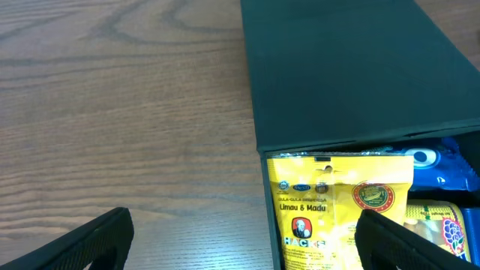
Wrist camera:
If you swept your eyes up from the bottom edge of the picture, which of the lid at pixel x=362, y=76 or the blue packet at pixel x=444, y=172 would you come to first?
The blue packet.

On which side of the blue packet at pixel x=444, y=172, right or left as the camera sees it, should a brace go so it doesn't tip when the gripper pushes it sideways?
Right.

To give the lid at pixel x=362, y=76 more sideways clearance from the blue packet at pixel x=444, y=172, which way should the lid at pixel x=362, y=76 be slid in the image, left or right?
Left.

